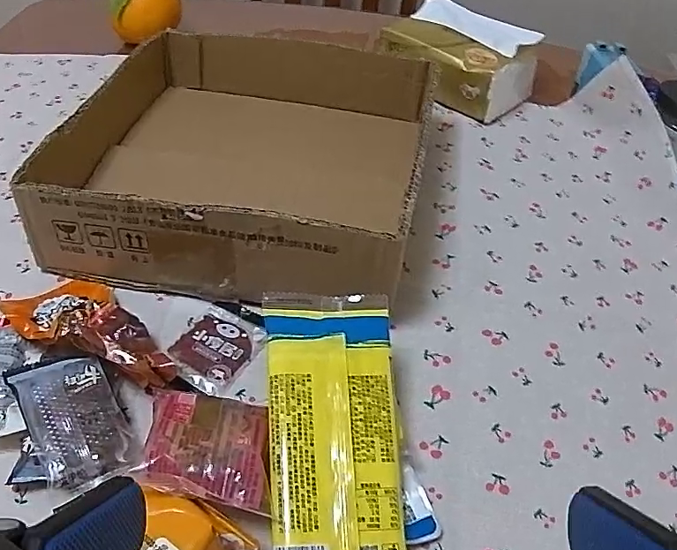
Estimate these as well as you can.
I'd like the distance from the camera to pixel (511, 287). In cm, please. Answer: Approximately 45.2cm.
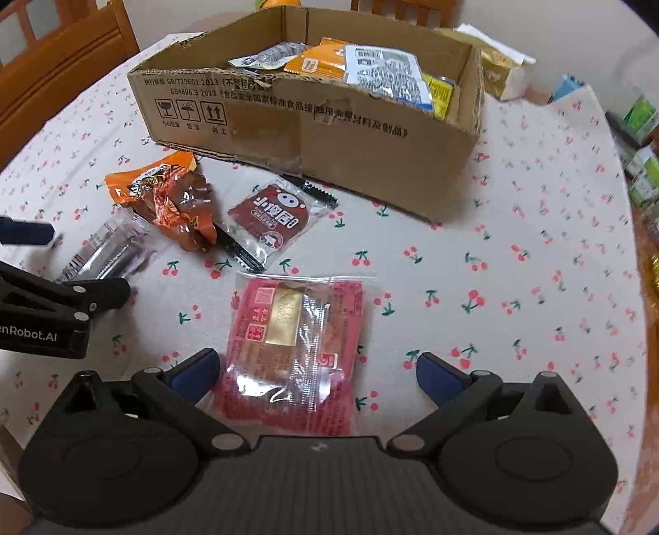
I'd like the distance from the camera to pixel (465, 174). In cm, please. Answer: Approximately 22.1cm.
